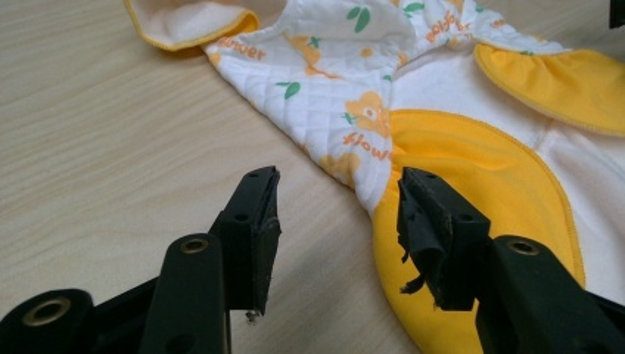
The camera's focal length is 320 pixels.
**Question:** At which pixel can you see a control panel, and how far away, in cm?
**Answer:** This photo doesn't show any control panel.

